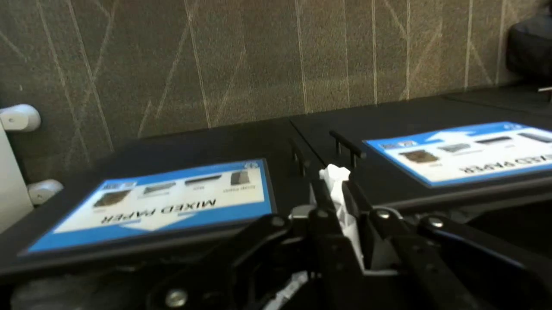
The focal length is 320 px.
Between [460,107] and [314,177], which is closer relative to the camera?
[314,177]

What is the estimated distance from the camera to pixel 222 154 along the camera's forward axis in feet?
2.070

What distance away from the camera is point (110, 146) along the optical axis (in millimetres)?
960

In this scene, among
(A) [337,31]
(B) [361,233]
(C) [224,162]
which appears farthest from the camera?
(A) [337,31]

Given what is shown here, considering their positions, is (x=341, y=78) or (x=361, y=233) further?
(x=341, y=78)

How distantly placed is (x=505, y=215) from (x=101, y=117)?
983 mm

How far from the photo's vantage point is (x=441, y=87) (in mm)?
983

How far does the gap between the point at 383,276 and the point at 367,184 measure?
32.2 cm

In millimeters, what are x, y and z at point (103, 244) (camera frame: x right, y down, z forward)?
(-192, 97, 349)

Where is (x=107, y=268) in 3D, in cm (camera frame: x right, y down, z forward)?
(-18.6, 12.3, 34.6)

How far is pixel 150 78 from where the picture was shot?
2.970ft

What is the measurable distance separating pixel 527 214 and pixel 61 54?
1.075 metres

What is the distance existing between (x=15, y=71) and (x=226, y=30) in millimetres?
590

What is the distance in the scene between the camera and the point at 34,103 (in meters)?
0.905

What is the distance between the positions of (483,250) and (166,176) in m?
0.510

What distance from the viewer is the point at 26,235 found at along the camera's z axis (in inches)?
15.57

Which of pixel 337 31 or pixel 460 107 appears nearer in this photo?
pixel 460 107

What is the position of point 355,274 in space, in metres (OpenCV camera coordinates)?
(0.021, 0.032, 0.087)

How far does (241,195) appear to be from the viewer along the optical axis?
1.396 ft

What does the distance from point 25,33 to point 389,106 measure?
3.272 ft

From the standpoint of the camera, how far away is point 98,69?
88.7cm

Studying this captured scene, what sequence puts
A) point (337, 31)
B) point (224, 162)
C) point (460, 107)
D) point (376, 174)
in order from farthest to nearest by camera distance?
point (337, 31)
point (460, 107)
point (224, 162)
point (376, 174)

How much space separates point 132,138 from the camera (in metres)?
0.958
